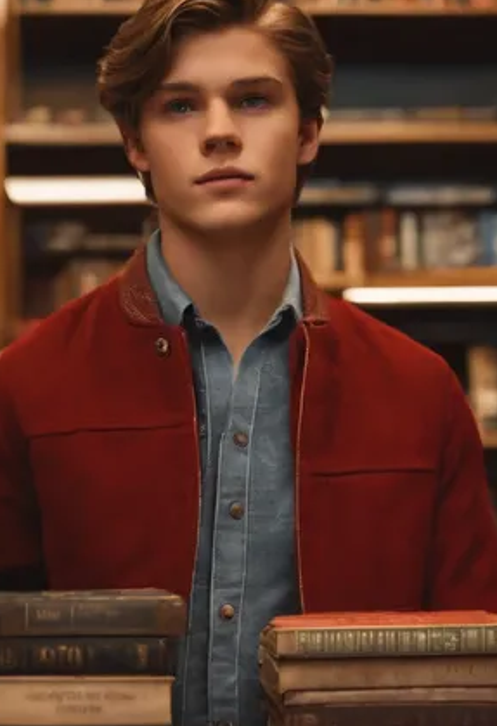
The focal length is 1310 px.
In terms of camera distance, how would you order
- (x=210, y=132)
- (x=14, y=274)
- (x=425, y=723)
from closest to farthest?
(x=425, y=723), (x=210, y=132), (x=14, y=274)

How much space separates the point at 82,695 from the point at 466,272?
2439 millimetres

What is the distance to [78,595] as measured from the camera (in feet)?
2.98

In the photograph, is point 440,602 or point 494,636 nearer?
point 494,636

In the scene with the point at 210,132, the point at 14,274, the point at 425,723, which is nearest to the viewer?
the point at 425,723

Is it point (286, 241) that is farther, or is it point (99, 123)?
point (99, 123)

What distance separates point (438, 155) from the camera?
11.1 ft

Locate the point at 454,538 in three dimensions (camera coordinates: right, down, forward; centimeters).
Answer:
(24, 20, 151)

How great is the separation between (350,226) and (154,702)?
8.17 feet

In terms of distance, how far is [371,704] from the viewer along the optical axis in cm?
87

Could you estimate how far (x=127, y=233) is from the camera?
11.2 ft

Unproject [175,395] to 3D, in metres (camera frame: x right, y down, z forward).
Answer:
(-0.08, 0.04, 1.43)

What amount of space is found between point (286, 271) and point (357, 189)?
1.85 metres

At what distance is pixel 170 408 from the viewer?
1.43 metres

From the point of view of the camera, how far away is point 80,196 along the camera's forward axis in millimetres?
3226

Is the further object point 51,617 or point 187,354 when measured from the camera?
point 187,354

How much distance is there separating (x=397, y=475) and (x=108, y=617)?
2.07 ft

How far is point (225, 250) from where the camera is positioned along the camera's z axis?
142cm

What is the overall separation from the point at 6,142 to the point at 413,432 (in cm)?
190

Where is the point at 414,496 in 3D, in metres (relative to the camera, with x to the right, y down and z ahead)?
(0.19, 0.15, 1.47)

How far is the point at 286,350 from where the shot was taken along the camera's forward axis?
4.88 ft

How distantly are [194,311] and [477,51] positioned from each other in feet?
7.80

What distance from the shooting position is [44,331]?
5.06ft
